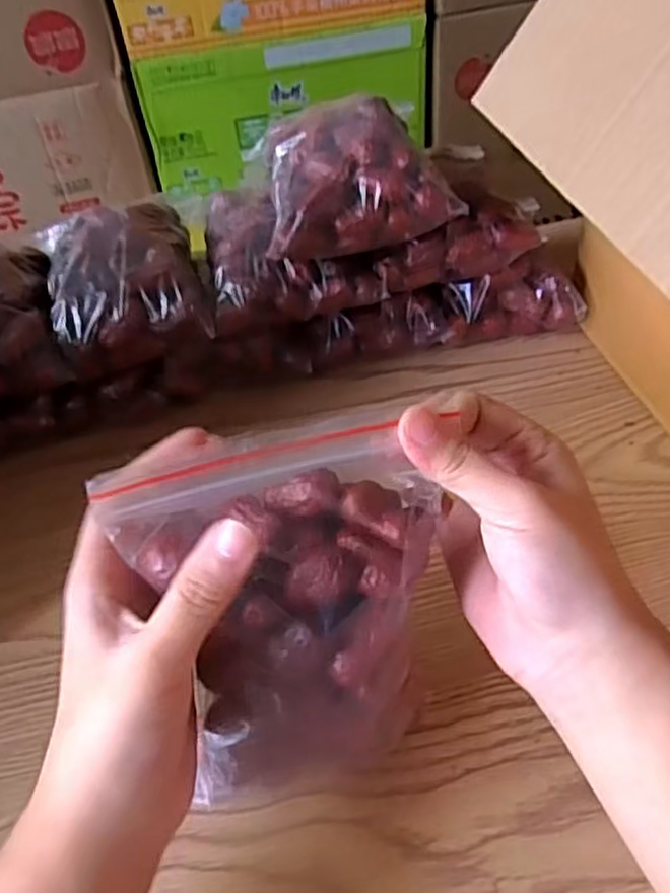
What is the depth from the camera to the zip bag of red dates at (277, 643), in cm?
30.1
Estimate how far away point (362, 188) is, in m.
0.44
